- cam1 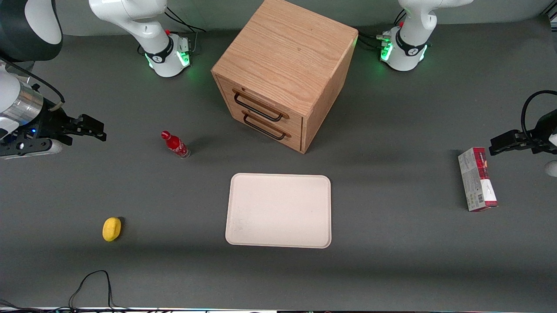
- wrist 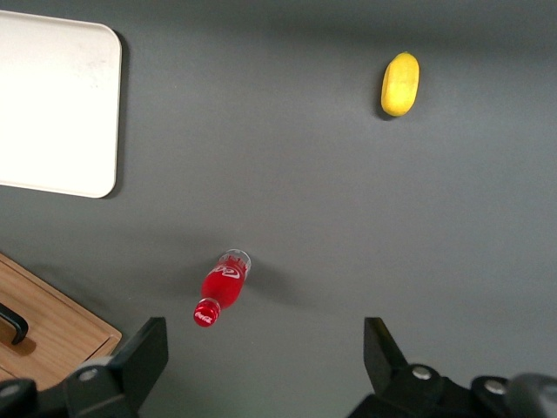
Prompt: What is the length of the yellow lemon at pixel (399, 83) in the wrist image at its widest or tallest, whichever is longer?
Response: 91 millimetres.

